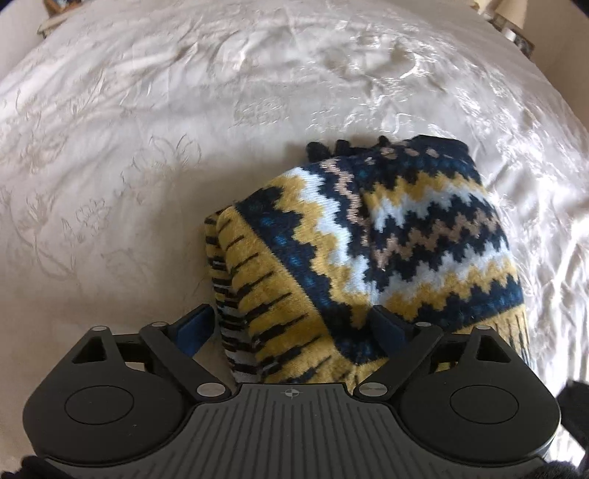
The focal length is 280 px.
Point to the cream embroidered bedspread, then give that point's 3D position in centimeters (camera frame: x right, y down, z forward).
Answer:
(155, 155), at (-10.6, -7.1, 18.6)

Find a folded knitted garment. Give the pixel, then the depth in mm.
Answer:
(368, 251), 146 mm

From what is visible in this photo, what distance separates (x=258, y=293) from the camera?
131mm

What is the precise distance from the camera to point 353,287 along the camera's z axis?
0.447ft

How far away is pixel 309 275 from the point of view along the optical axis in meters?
0.133

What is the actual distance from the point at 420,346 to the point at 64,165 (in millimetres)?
280

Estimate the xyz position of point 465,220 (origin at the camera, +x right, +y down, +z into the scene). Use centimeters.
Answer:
(11.2, -1.6, 14.9)

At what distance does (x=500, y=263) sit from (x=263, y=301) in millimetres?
152

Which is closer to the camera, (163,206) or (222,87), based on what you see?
(163,206)

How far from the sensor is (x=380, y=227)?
0.501 feet

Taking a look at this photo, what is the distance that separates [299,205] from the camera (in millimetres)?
144

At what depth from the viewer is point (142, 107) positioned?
207mm

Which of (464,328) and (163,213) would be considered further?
(163,213)

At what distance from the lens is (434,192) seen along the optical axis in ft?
0.521

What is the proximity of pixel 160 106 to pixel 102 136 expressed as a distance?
62mm

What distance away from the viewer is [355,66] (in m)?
0.289

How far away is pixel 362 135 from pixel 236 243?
0.523 feet

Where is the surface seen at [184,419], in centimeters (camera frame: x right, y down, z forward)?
(-2.5, 4.0, 5.0)

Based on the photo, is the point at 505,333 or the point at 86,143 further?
the point at 86,143
